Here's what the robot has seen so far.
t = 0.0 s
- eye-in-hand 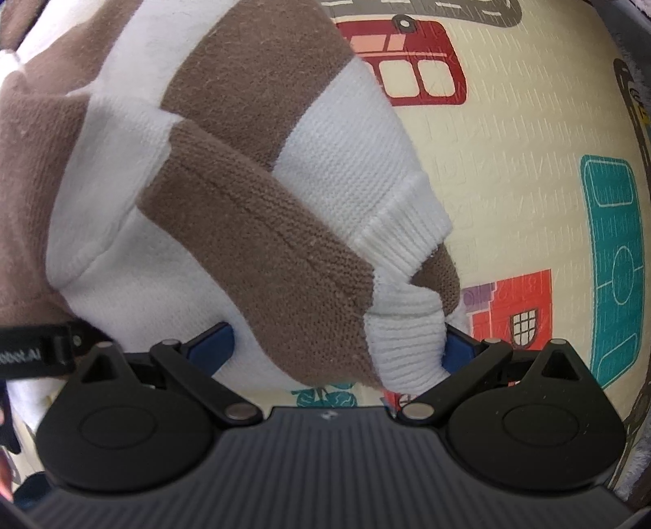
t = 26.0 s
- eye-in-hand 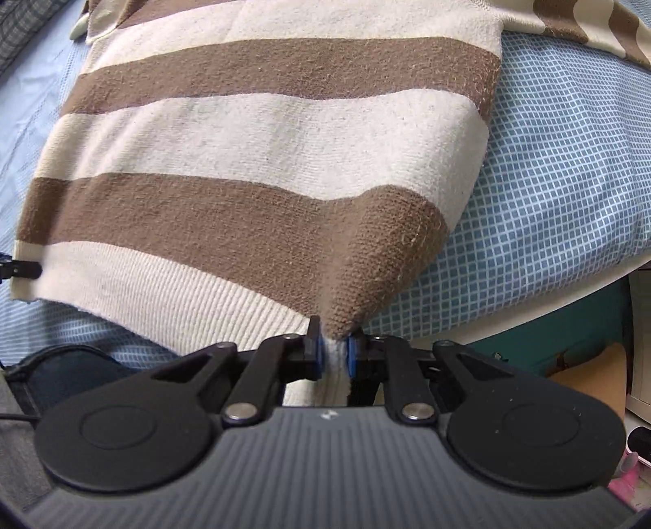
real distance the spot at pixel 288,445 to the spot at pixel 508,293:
170mm
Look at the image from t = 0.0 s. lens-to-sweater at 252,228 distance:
113mm
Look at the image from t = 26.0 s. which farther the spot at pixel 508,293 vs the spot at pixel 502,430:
the spot at pixel 508,293
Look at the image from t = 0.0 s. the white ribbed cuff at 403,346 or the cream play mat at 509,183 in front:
the white ribbed cuff
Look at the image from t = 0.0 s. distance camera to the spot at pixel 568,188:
160mm
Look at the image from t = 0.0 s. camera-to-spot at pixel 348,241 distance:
116mm
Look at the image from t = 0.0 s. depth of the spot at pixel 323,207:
118mm
